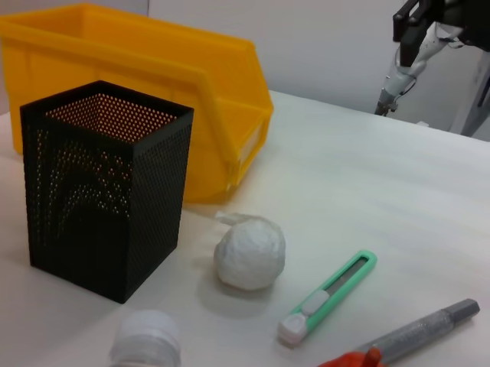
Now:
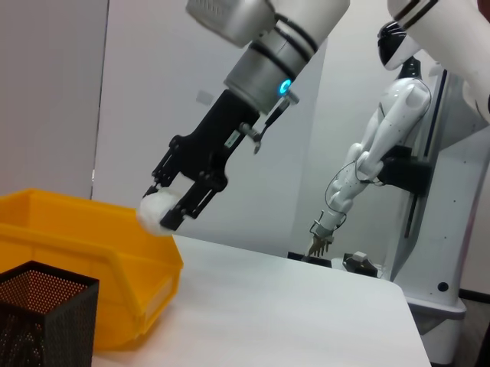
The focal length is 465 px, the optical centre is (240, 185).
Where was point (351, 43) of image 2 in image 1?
out of view
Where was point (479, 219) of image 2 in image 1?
out of view
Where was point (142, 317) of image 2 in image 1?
[237, 165]
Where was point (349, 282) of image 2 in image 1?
[455, 144]
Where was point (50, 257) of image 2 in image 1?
[120, 82]
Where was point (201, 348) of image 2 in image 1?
[299, 206]
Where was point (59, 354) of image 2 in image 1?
[148, 200]
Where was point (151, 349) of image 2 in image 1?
[241, 203]
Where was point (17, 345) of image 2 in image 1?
[95, 185]
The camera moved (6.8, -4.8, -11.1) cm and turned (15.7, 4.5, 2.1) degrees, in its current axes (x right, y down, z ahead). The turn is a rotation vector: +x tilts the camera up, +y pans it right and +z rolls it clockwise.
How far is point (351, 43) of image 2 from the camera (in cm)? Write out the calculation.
Same point in image 1: out of view, so can't triangulate
Estimated depth ≈ 259.0 cm
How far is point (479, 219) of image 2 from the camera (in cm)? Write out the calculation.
Same point in image 1: out of view, so can't triangulate
Estimated depth ≈ 281.0 cm
